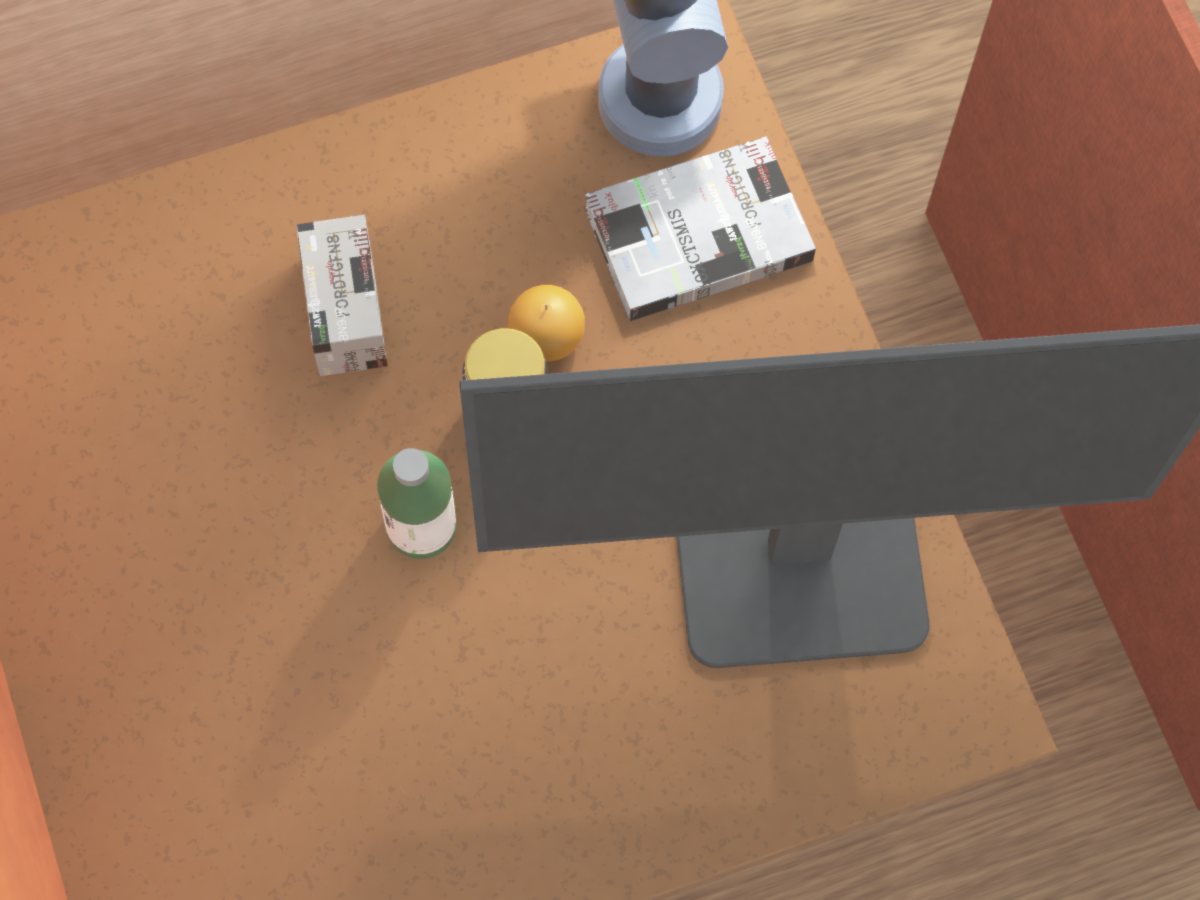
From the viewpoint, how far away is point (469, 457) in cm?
177.0

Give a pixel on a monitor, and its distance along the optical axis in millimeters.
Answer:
(823, 469), 1863 millimeters

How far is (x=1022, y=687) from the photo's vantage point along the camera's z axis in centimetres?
209.0

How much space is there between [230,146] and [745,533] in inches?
25.14

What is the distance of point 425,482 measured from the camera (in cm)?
200.4

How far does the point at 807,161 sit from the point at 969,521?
54.2 cm

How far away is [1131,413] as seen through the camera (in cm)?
180.6

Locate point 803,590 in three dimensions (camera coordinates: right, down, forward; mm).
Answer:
(185, 128, 2109)

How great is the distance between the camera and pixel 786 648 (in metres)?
2.089

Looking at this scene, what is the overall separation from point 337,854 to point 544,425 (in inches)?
20.35

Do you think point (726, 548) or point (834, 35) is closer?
point (726, 548)

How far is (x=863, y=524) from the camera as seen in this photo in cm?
213.3

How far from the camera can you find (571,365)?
7.208ft

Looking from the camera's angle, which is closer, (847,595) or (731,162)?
(847,595)

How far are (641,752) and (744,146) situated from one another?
604mm

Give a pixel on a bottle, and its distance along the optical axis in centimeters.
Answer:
(417,503), 201.2 centimeters

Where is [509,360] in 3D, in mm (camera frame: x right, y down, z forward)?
(-80, -79, 2059)

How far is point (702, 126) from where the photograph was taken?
2254mm

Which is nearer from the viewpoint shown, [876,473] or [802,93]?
[876,473]
